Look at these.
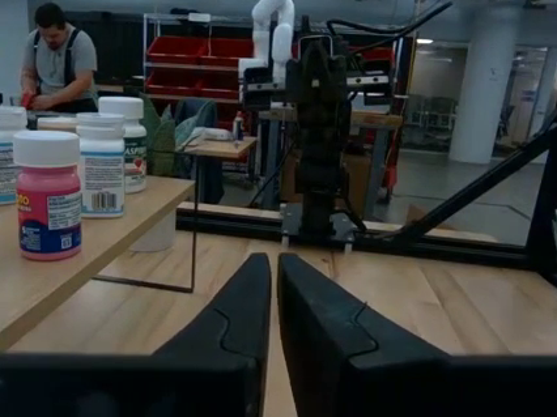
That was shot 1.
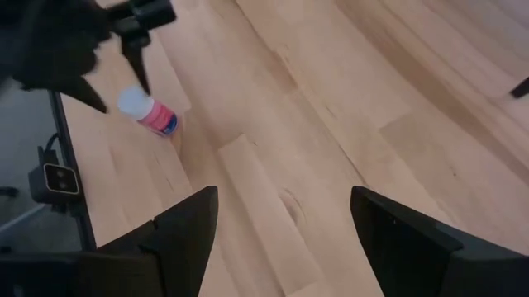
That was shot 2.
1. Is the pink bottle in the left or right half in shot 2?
left
